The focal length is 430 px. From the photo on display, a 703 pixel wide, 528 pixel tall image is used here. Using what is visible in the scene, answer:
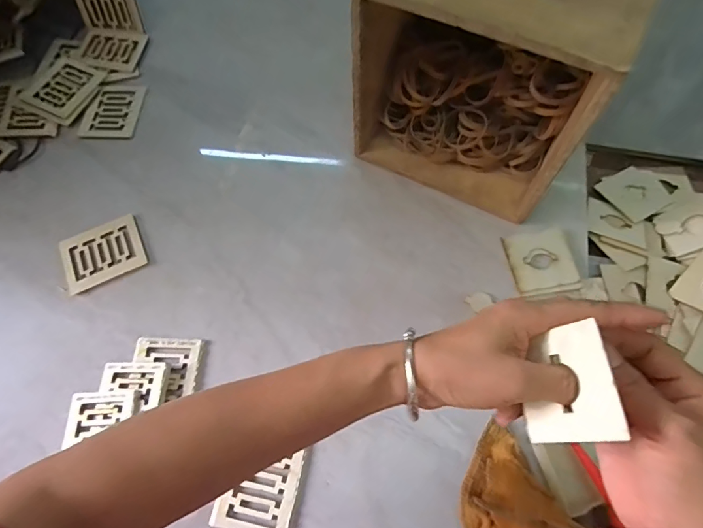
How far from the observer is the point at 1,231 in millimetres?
465

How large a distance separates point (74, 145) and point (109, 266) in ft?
0.57

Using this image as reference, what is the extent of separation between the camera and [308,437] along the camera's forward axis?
0.839 feet

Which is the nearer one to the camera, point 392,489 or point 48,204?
point 392,489

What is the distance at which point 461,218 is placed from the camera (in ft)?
1.50

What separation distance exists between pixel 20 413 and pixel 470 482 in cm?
40.2

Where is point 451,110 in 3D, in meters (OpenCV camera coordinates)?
(0.104, -0.160, 0.447)

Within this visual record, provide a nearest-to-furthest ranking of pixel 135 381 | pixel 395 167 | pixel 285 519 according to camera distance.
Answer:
pixel 285 519
pixel 135 381
pixel 395 167

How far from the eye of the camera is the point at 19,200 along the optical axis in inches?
18.83

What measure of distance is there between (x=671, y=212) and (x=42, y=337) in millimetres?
665

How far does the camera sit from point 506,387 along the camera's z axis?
239 millimetres

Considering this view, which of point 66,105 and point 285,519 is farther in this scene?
point 66,105

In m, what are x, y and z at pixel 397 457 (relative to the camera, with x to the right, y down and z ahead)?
(0.040, 0.167, 0.372)

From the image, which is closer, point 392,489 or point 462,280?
point 392,489

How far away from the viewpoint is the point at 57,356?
408 millimetres

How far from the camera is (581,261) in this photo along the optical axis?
0.43 meters

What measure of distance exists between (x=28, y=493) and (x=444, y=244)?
0.37 m

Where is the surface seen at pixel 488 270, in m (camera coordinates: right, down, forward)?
(0.137, 0.007, 0.431)

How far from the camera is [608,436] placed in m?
0.22

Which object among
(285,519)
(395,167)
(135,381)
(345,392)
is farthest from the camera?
(395,167)

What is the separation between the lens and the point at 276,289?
1.412 feet

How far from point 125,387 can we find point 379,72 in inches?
15.06

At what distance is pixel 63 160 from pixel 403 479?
0.50m
